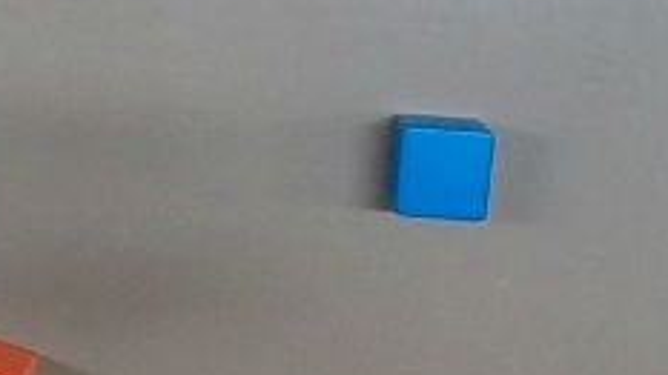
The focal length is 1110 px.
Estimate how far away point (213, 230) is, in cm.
65.6
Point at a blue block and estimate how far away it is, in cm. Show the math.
Location: (440, 153)
Opposite edges: (439, 219), (445, 119)
Span in the image = √((445 − 439)² + (219 − 119)²) = 100 px
Real span ≈ 5.4 cm
Depth = focal length × real span ÷ span in the image = 1110 × 5.4 ÷ 100 = 59.9 cm
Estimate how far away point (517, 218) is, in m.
0.645
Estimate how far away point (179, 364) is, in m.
0.674
